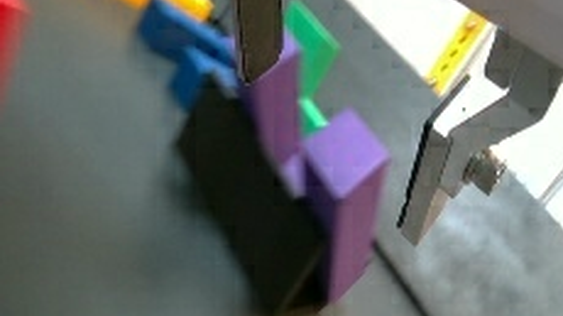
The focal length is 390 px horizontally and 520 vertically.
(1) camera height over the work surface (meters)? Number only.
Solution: 0.111
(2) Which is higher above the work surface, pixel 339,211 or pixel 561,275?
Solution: pixel 561,275
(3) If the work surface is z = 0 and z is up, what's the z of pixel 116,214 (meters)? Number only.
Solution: 0.000
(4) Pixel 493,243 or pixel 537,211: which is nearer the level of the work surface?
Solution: pixel 493,243
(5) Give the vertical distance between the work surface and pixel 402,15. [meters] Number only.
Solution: 0.184
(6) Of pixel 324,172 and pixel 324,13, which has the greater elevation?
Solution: pixel 324,13
